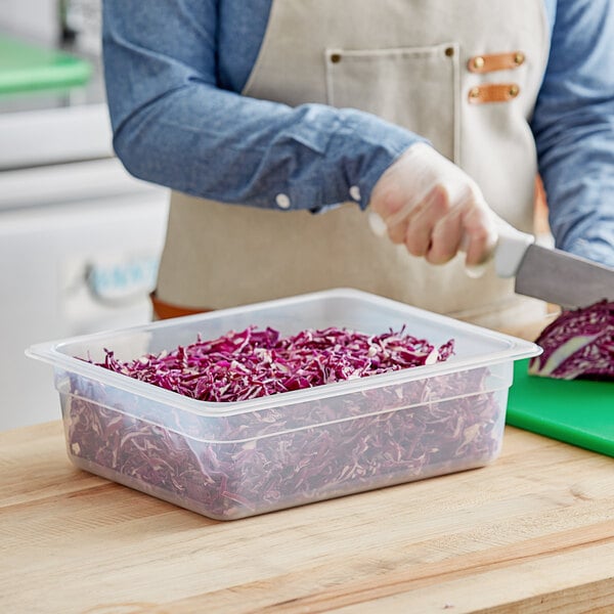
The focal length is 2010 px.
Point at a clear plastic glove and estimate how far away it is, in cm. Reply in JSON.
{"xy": [433, 209], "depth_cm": 176.7}
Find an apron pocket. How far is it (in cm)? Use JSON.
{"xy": [402, 89], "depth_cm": 200.0}
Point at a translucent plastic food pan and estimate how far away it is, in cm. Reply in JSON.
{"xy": [286, 424], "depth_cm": 153.5}
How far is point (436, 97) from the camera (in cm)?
200.7
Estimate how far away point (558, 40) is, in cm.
208.4
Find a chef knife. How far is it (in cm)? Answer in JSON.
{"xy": [541, 269], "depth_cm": 180.4}
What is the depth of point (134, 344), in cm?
171.1
